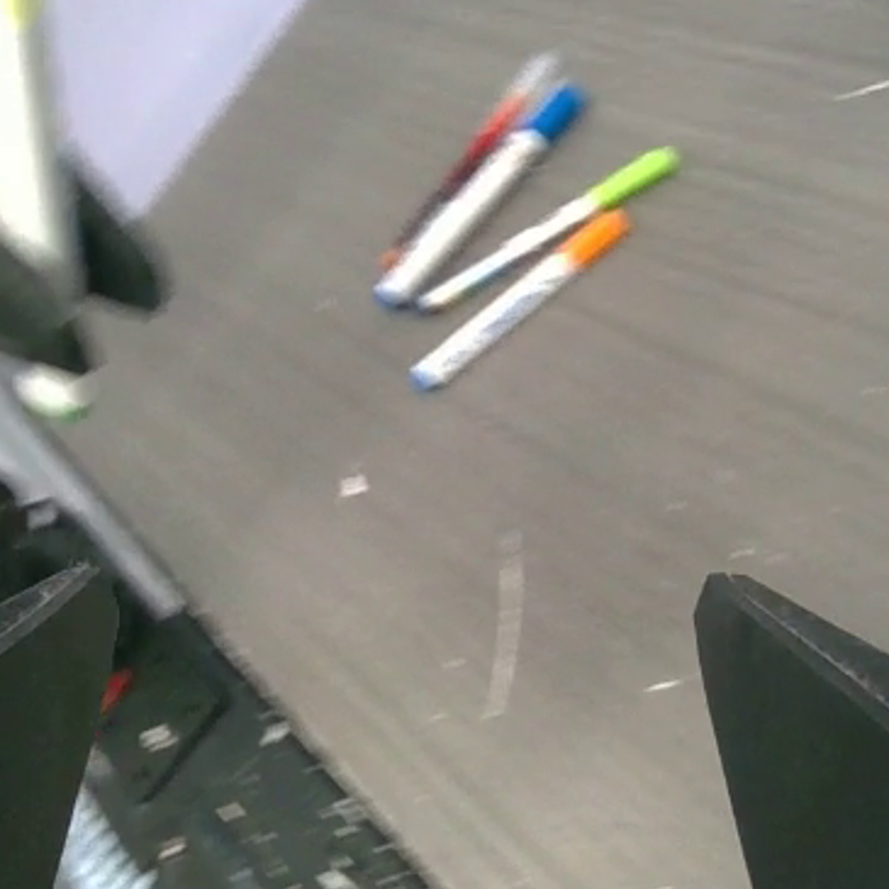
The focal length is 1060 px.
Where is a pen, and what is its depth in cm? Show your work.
Pixel: (593, 239)
Endpoints: (416, 386), (625, 214)
Size in the image = √((625 - 416)² + (386 - 214)²) = 271 px
True size ≈ 12.4 cm
Distance from the camera = focal length × true size / size in the image = 1060 × 12.4 / 271 = 48.5 cm
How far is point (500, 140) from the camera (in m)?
0.540
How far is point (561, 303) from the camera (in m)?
0.485
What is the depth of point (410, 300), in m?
0.538
